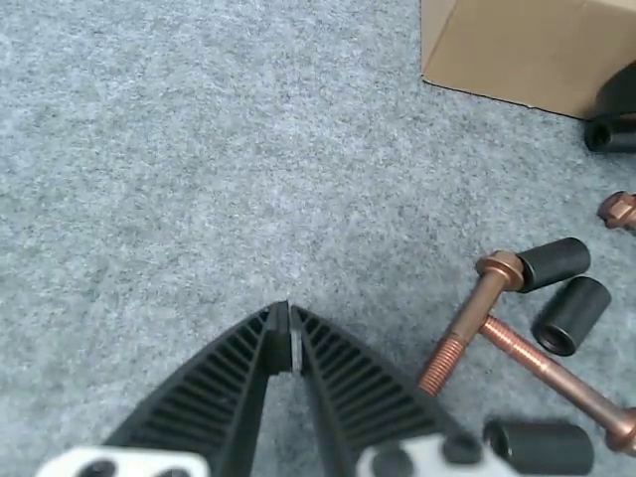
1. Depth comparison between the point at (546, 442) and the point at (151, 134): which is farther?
point at (151, 134)
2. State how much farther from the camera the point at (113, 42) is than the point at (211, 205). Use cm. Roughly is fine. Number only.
3
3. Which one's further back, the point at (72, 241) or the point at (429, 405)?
point at (72, 241)
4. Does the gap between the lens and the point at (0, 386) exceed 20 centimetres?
No.
